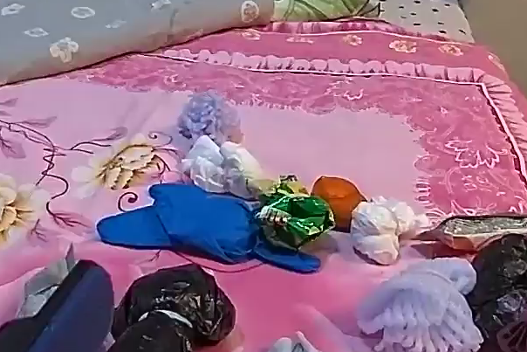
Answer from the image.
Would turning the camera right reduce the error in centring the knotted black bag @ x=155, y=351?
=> no
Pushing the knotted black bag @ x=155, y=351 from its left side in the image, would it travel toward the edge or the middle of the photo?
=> the middle
